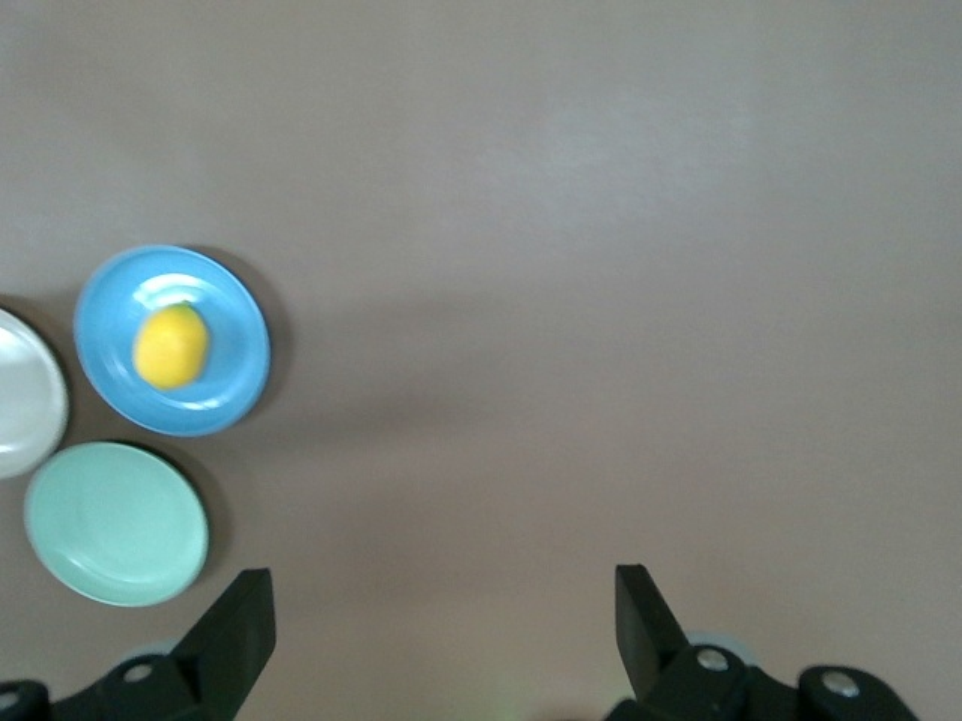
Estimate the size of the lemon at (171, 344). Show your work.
Real span ≈ 8.0 cm
Edges: (171, 305), (171, 388)
Span in the image = 388 − 305 = 83 px
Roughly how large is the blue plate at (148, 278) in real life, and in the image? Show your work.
Real span ≈ 20.3 cm
Edges: (100, 268), (244, 412)
Span in the image = √((244 − 100)² + (412 − 268)²) = 204 px
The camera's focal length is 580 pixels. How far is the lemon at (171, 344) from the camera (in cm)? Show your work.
Depth = focal length × real span / span in the image = 580 × 8.0 / 83 = 55.9 cm
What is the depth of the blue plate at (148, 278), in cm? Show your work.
Depth = focal length × real span / span in the image = 580 × 20.3 / 204 = 57.7 cm
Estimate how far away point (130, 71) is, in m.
0.567
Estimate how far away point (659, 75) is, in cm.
54.7
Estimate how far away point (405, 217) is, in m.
0.584
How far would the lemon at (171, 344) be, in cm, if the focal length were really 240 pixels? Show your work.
Depth = focal length × real span / span in the image = 240 × 8.0 / 83 = 23.1 cm
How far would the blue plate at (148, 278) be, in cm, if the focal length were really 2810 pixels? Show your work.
Depth = focal length × real span / span in the image = 2810 × 20.3 / 204 = 279.6 cm
